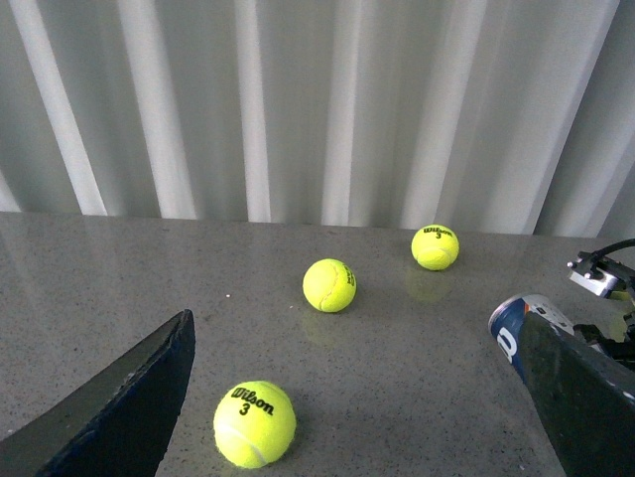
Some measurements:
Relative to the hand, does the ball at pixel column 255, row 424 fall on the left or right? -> left
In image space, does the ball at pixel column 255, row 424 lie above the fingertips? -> no
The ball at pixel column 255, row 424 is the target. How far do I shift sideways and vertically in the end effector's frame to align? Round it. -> left by 0.06 m and down by 0.21 m
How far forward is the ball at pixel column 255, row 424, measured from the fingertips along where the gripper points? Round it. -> 0.12 m
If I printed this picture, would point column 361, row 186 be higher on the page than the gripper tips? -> yes
